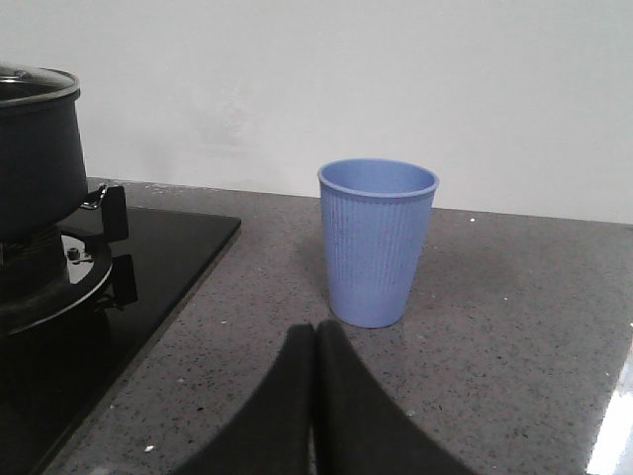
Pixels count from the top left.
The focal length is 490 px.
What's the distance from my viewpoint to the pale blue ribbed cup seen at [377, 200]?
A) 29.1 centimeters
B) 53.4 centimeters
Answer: A
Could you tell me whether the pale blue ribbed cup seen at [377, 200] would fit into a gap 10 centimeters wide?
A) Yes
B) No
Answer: A
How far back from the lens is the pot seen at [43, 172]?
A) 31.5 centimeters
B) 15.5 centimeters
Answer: A
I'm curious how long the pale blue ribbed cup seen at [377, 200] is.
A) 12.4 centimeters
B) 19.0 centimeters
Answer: A
